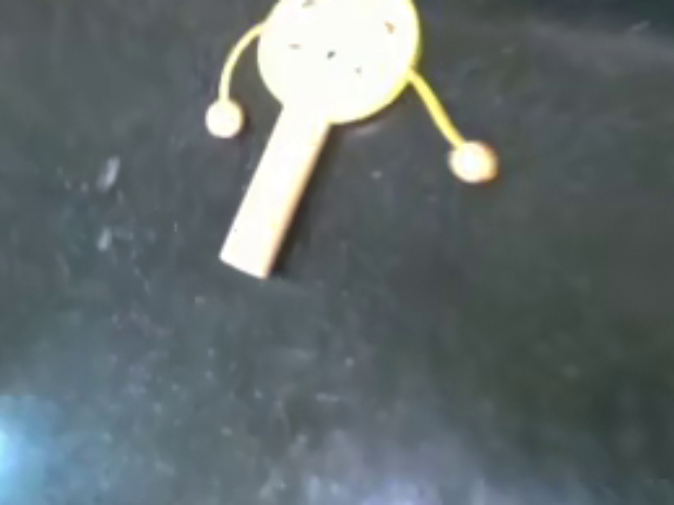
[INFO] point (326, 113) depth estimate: 10.1 in
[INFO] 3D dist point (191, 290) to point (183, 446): 1.9 in
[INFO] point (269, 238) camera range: 9.9 in
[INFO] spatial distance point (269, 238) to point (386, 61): 2.5 in
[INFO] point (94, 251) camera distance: 11.2 in
